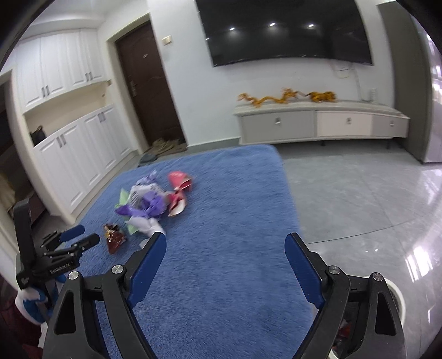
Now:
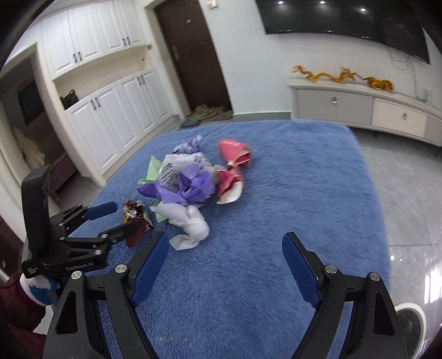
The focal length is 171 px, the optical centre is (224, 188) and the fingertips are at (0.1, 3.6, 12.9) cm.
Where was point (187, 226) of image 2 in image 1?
[150, 231]
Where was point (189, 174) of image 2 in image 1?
[148, 198]
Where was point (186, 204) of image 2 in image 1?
[148, 217]
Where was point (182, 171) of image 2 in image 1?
[144, 196]
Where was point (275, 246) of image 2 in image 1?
[208, 236]
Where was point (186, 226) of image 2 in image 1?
[149, 232]
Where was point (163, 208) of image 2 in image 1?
[133, 220]
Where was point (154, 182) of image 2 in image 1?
[125, 205]
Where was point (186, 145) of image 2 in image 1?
[145, 179]
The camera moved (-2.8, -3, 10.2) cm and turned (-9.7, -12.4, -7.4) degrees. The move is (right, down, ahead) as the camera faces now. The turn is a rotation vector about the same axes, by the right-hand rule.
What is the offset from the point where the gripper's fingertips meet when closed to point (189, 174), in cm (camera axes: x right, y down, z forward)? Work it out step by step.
Same point in image 1: (148, 198)
Lens distortion: small
Without the rotation = (148, 198) rotated by (9.7, 12.4, 7.4) degrees = (190, 162)
Shift in y = 162 - 174 = -12 px
Pixels from centre = 162 - 188 = -26 px
Depth = (focal length * move down - pixels from centre * move ahead) / shift = (171 * (-3) - (-26) * 10.2) / (-12) = (-513 - (-265.2)) / (-12) = -247.8 / (-12) = 20.7 cm
Right of the camera: about -4.4 cm
Down from the camera: about -1.7 cm
From the fingertips = (right, down, depth) - fingertips = (-4.4, -1.7, 20.7) - (0.1, 3.6, 12.9) = (-4.5, -5.3, 7.8) cm
Between the fingers? no
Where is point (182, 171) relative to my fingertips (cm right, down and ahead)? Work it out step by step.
Same point in image 1: (144, 196)
Lens distortion: small
Without the rotation = (144, 196) rotated by (9.7, 12.4, 7.4) degrees = (186, 160)
Shift in y = 160 - 171 = -11 px
Pixels from centre = 160 - 188 = -28 px
Depth = (focal length * move down - pixels from centre * move ahead) / shift = (171 * (-3) - (-28) * 10.2) / (-11) = (-513 - (-285.6)) / (-11) = -227.4 / (-11) = 20.7 cm
Right of the camera: about -5.2 cm
Down from the camera: about -2.1 cm
From the fingertips = (right, down, depth) - fingertips = (-5.2, -2.1, 20.7) - (0.1, 3.6, 12.9) = (-5.3, -5.7, 7.8) cm
Between the fingers? no
